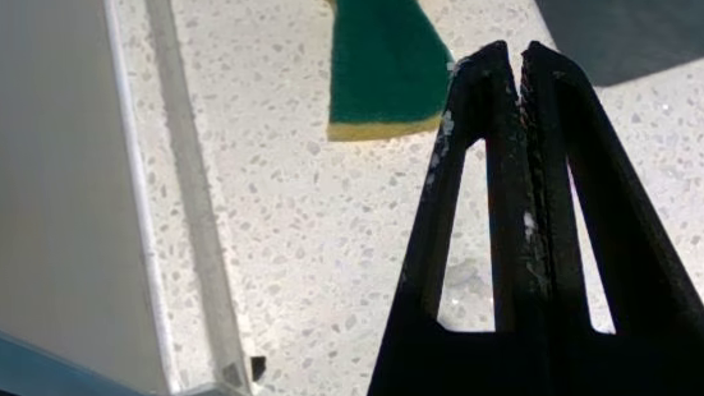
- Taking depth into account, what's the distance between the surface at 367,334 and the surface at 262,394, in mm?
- 43 mm
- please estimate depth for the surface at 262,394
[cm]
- 31.1 cm
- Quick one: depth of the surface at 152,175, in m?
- 0.300 m
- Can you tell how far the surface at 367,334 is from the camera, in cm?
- 31.0 cm
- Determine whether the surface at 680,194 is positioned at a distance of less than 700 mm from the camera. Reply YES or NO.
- YES
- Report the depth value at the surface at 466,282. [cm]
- 31.0 cm
